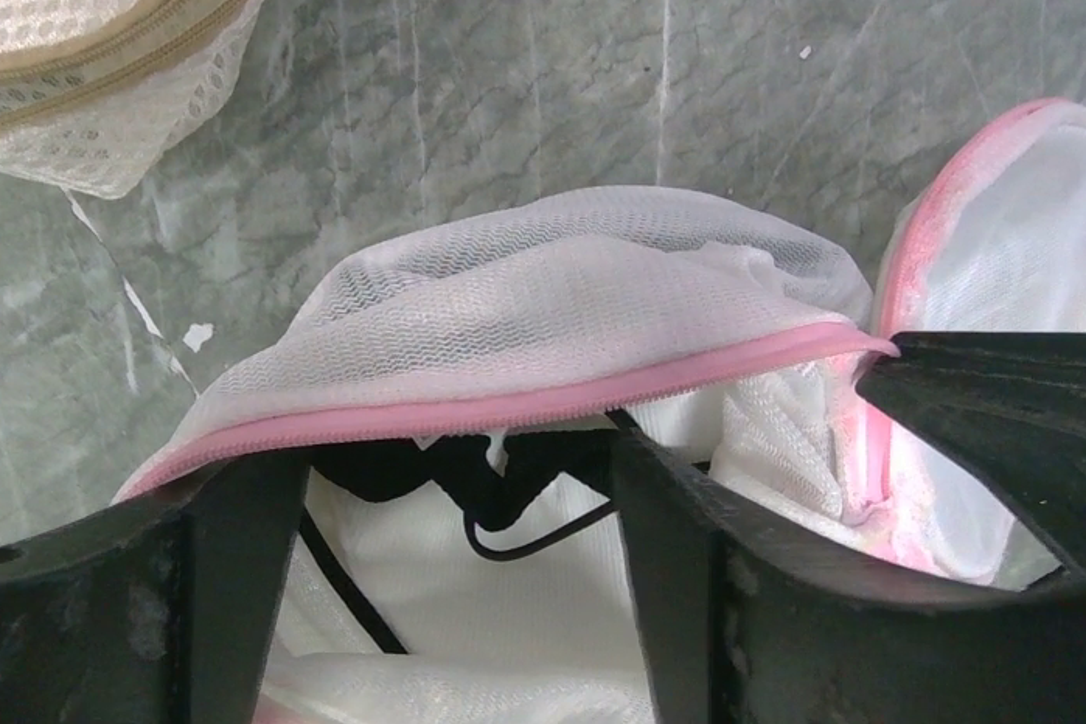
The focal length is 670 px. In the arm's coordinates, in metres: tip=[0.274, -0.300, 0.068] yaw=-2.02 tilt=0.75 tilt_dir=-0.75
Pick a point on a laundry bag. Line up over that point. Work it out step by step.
Laundry bag: pixel (39, 81)
Where the gripper would land: (415, 385)
Gap right in the image ≈ -0.082 m
Gap up in the image ≈ 0.074 m
Image right, in the arm's axes = (cos(yaw), sin(yaw)) = (cos(-2.02), sin(-2.02)) = (-0.434, -0.901)
Image up, in the arm's axes = (-sin(yaw), cos(yaw)) = (0.901, -0.434)
Move = gap right × image right + gap up × image up = -0.082 × (-0.434, -0.901) + 0.074 × (0.901, -0.434) = (0.102, 0.042) m
Goal = tip + move = (0.274, -0.300) + (0.102, 0.042) = (0.376, -0.258) m
Distance to move = √(0.102² + 0.042²) = 0.110 m
Already lined up (within 0.02 m)? 0.110 ≥ 0.02, so no
